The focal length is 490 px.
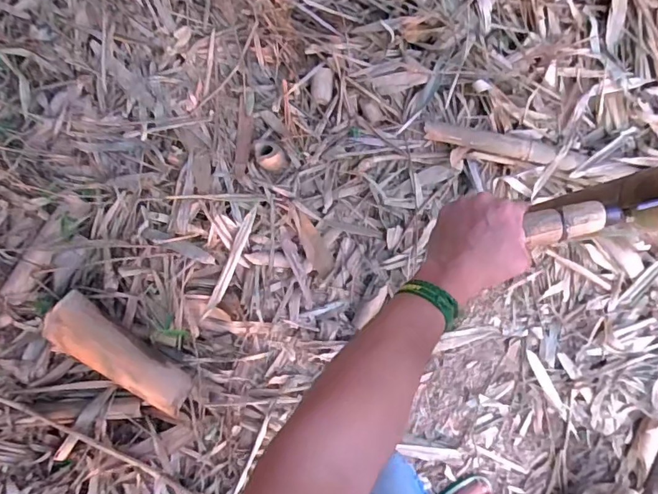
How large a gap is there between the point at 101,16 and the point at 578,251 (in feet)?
4.68

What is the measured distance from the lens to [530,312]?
1.19 m

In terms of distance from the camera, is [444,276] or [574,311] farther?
[574,311]

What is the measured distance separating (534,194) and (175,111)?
0.96 m

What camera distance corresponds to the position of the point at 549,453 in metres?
1.16

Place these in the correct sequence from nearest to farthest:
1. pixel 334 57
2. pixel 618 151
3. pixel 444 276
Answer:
pixel 444 276 → pixel 618 151 → pixel 334 57

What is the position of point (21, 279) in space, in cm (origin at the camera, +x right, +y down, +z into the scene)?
(-78.5, 8.2, 129.8)

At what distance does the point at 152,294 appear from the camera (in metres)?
1.28

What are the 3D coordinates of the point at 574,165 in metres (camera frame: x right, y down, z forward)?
(0.587, -0.194, 1.152)

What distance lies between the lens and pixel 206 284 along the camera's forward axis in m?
1.27

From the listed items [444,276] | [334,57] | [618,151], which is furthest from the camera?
[334,57]

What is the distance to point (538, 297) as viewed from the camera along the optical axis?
1.18m

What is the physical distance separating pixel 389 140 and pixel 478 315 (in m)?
0.50

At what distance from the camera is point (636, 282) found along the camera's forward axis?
1.15m

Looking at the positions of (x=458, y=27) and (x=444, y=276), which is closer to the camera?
(x=444, y=276)

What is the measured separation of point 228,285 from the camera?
4.154ft

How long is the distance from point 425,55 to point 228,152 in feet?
1.86

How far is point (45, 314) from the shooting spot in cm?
127.2

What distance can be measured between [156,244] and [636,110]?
122.0 centimetres

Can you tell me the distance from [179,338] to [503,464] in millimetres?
858

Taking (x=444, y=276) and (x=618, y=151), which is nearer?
(x=444, y=276)

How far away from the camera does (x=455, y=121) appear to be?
1240mm

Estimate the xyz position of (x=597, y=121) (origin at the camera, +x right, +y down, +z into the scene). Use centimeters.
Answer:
(64.7, -30.3, 116.0)
